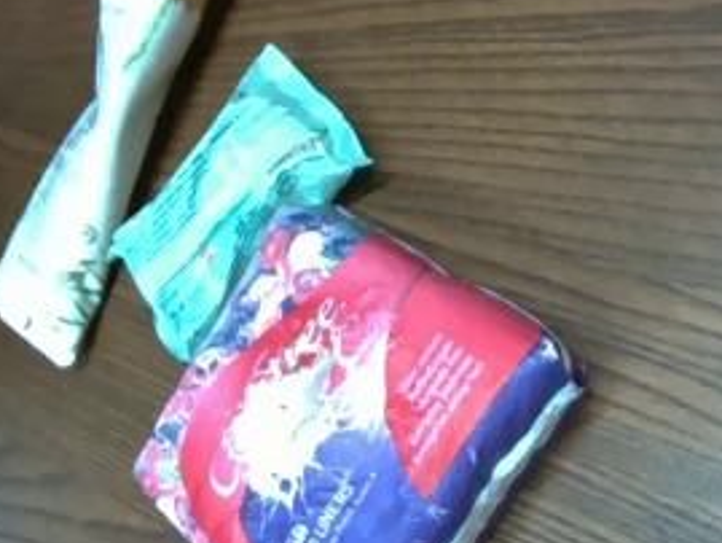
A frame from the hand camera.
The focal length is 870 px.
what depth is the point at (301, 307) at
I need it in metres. 0.306
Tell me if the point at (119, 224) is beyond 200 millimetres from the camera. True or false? True.
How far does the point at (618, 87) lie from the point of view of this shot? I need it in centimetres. 32.6
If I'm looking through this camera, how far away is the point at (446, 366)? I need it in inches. 10.8
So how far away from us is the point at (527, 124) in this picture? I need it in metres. 0.343
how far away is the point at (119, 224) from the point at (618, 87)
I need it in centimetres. 24.1
